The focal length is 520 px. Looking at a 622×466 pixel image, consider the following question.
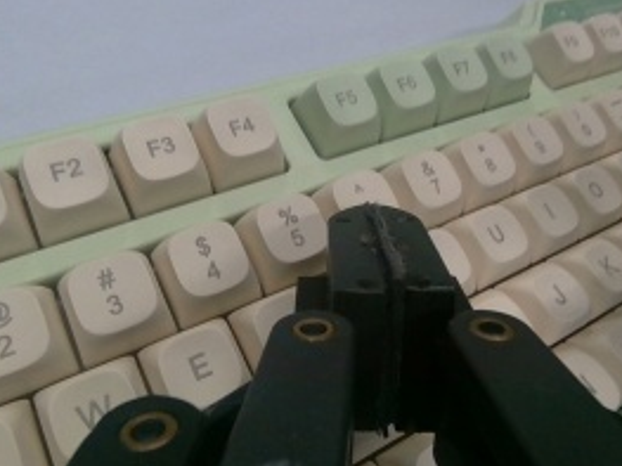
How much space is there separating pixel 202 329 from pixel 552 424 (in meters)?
0.063

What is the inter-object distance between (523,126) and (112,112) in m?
0.123

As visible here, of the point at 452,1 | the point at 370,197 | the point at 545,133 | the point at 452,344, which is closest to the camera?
the point at 452,344

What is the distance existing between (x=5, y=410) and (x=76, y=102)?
107 millimetres

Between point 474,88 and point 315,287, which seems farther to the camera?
point 474,88

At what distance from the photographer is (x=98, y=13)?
0.184 meters

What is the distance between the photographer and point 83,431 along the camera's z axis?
0.085m

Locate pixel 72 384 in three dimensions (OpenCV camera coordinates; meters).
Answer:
(-0.041, 0.026, 0.088)

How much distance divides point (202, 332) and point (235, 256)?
0.053ft

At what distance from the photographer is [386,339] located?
0.253 feet

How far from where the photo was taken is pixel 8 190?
9.8 cm

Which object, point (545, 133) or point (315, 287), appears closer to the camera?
point (315, 287)

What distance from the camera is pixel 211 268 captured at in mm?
101

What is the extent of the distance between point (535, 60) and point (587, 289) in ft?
0.269

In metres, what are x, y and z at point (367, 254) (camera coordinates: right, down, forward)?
(0.009, 0.004, 0.085)

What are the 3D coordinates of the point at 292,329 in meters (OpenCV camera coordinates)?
(-0.003, 0.014, 0.073)

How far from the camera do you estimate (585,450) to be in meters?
0.050

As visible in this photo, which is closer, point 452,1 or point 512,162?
point 512,162

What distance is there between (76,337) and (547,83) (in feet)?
0.503

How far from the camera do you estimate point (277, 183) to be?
0.122 m

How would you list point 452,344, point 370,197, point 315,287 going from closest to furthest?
point 452,344 < point 315,287 < point 370,197

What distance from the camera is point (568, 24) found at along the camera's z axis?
163 mm

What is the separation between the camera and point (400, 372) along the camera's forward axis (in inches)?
3.01
